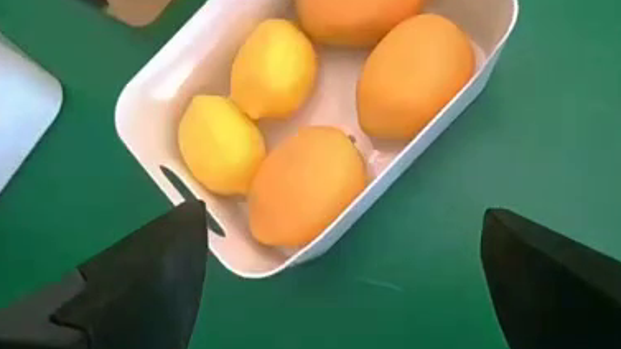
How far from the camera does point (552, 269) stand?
0.084m

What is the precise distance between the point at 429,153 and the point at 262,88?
0.108 metres

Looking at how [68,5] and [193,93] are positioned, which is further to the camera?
[68,5]

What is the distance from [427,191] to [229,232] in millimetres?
119

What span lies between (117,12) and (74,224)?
0.512 ft

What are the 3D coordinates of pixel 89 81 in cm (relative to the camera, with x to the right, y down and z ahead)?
(-17.2, -7.3, 40.8)

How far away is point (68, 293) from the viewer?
67mm

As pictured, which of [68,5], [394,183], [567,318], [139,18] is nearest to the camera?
[567,318]

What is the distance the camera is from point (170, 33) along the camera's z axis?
39.4cm

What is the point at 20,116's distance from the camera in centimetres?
37.4

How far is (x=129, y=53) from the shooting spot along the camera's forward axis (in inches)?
15.84

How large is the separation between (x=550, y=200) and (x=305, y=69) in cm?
15.8

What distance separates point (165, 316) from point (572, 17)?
316mm

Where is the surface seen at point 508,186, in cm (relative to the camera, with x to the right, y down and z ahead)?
(11.3, 0.7, 31.0)

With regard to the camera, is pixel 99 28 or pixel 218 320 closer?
pixel 218 320

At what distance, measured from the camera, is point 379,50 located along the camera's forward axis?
29.2 centimetres

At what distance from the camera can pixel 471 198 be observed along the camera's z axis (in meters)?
0.315

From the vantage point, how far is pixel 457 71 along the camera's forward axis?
10.89 inches

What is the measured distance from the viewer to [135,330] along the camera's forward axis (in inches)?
2.78

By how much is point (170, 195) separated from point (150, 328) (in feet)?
0.694

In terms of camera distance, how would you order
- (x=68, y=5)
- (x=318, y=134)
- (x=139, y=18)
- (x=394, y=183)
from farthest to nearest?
(x=68, y=5) > (x=139, y=18) > (x=394, y=183) > (x=318, y=134)

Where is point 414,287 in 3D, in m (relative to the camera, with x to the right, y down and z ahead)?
(0.060, 0.065, 0.316)

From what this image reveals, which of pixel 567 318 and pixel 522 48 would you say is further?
pixel 522 48
